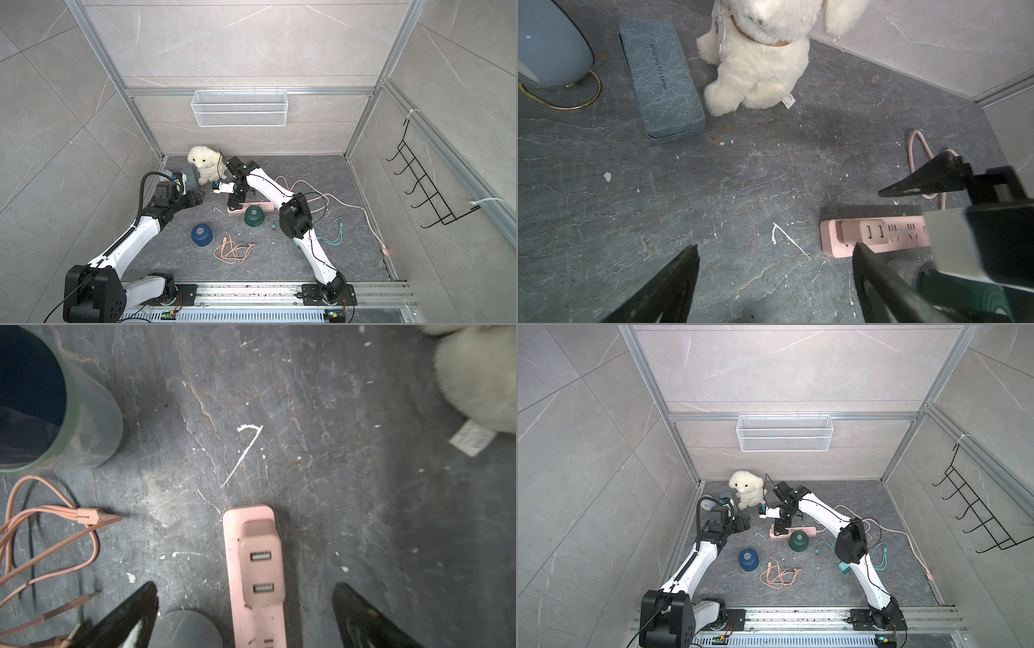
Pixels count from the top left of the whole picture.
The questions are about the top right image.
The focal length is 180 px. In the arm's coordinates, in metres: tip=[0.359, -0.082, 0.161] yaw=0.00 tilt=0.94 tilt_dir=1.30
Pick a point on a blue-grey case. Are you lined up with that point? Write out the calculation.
Blue-grey case: pixel (661, 81)
Spot straight below the gripper: (734, 247)
Offset right in the picture ≈ -0.111 m
Offset up in the picture ≈ 0.176 m
Picture right, in the arm's axes = (cos(yaw), sin(yaw)) = (cos(0.00), sin(0.00)) = (1.000, 0.000)
Picture up, in the arm's axes = (-sin(yaw), cos(yaw)) = (0.000, 1.000)
Move = offset right × picture right + offset up × picture up = -0.111 × (1.000, 0.000) + 0.176 × (0.000, 1.000) = (-0.111, 0.176) m
Goal = tip + move = (0.359, -0.082) + (-0.111, 0.176) = (0.248, 0.094) m
Distance to move = √((-0.111)² + 0.176²) = 0.208 m
Lined up (within 0.02 m)? 0.208 ≥ 0.02, so no
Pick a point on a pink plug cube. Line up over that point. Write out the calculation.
Pink plug cube: pixel (864, 232)
Spot straight below the gripper: (734, 247)
Offset right in the picture ≈ 0.135 m
Offset up in the picture ≈ 0.015 m
Picture right, in the arm's axes = (cos(yaw), sin(yaw)) = (cos(0.00), sin(0.00)) = (1.000, 0.000)
Picture up, in the arm's axes = (-sin(yaw), cos(yaw)) = (0.000, 1.000)
Move = offset right × picture right + offset up × picture up = 0.135 × (1.000, 0.000) + 0.015 × (0.000, 1.000) = (0.135, 0.015) m
Goal = tip + move = (0.359, -0.082) + (0.135, 0.015) = (0.494, -0.067) m
Distance to move = √(0.135² + 0.015²) = 0.136 m
Lined up before the move (within 0.02 m)? 0.136 ≥ 0.02, so no
